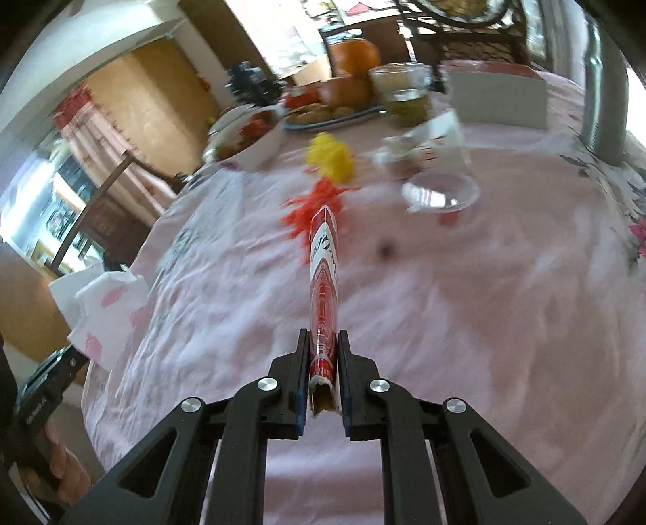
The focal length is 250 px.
Seen from the camera, of the spot at pixel 412,304 and the spot at pixel 273,100 the further one is the spot at pixel 273,100.
Seen from the camera, of the spot at pixel 194,164 and the spot at pixel 170,450 the further one is the spot at pixel 194,164.
Seen from the camera, of the spot at pixel 121,221 and the spot at pixel 173,306 the further one is the spot at pixel 121,221.
The spot at pixel 174,97 appears at a camera distance of 1453 mm.
A straight line from the spot at pixel 412,304 to the spot at pixel 121,221 would be 978 mm long.
A string stretched from the spot at pixel 194,164 to the spot at pixel 173,306 would measure 2055 mm.
In the real scene, the spot at pixel 174,97 and the spot at pixel 170,450 are separated by 2479 mm, point to point.
